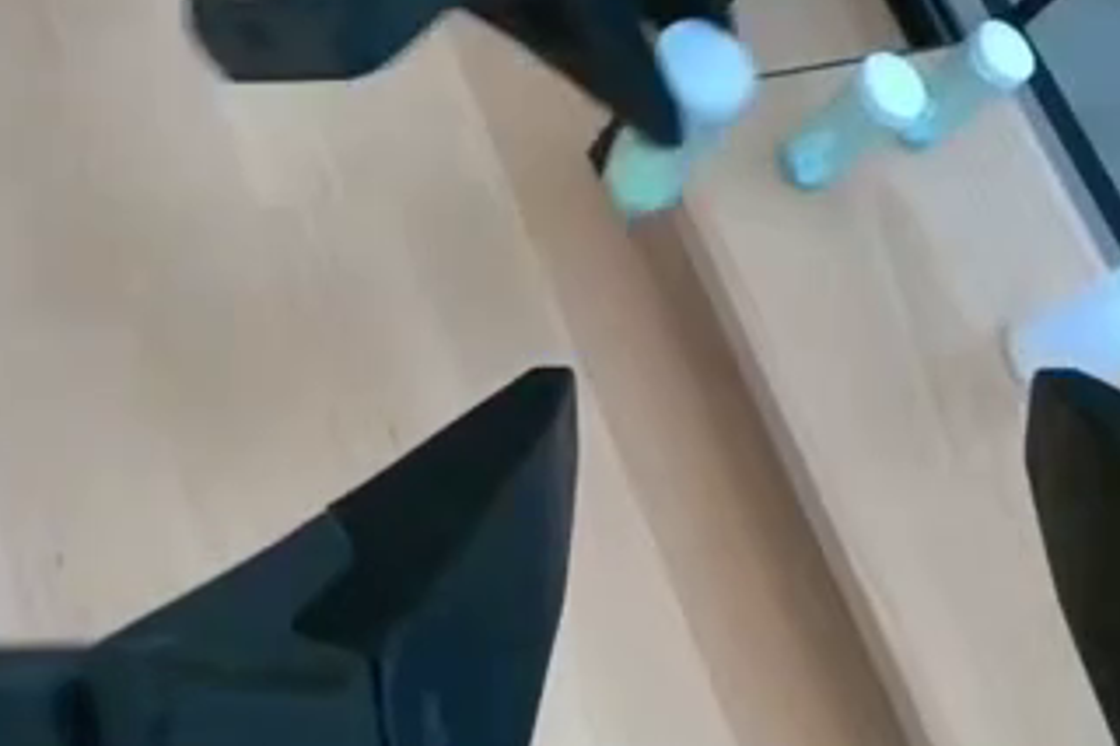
would the white cap located at <701, 57> be more than 0.4 in across
True or false?

true

What's the depth of the white cap located at <701, 57> in this frame? Use a full sentence.

From the lens, the white cap located at <701, 57> is about 11.3 in away.

